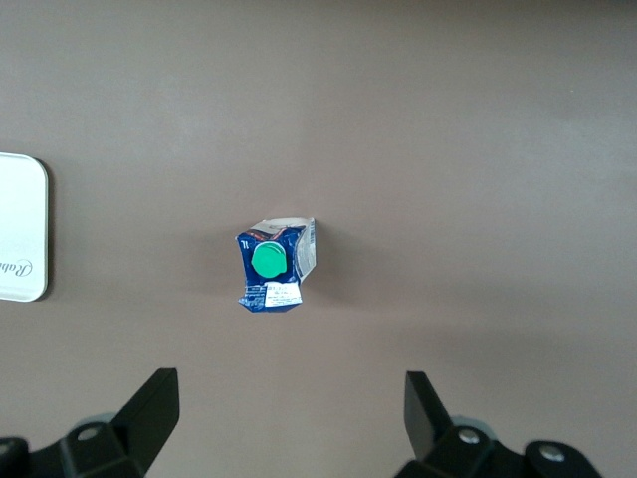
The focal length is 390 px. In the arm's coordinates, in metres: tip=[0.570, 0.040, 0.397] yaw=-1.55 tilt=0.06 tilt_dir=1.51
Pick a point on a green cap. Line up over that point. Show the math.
Green cap: pixel (269, 261)
Going straight down, the gripper lands at: (326, 251)
Gap right in the picture ≈ -0.048 m
Gap up in the picture ≈ 0.018 m, after correcting for the viewing angle (in raw pixels, the point is below the landing spot)
Picture right, in the arm's axes = (cos(yaw), sin(yaw)) = (cos(-1.55), sin(-1.55)) = (0.021, -1.000)
Picture up, in the arm's axes = (-sin(yaw), cos(yaw)) = (1.000, 0.021)
Move = gap right × picture right + gap up × picture up = -0.048 × (0.021, -1.000) + 0.018 × (1.000, 0.021) = (0.017, 0.048) m
Target = tip + move = (0.570, 0.040) + (0.017, 0.048) = (0.587, 0.088) m
Distance to move = √(0.017² + 0.048²) = 0.051 m
Lined up already (within 0.02 m)? 0.051 ≥ 0.02, so no
